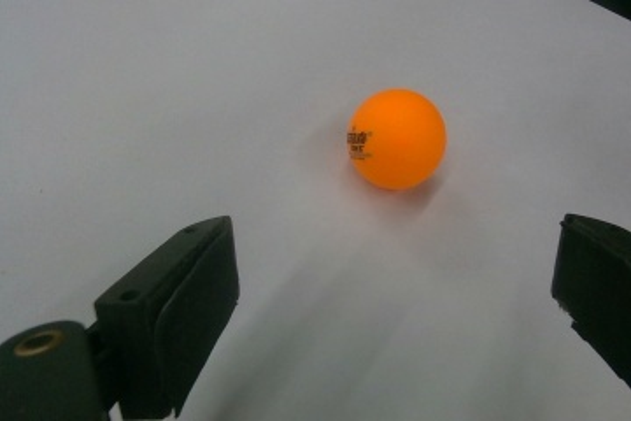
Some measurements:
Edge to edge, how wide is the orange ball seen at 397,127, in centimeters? 3.7 cm
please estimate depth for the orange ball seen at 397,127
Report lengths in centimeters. 13.7 cm
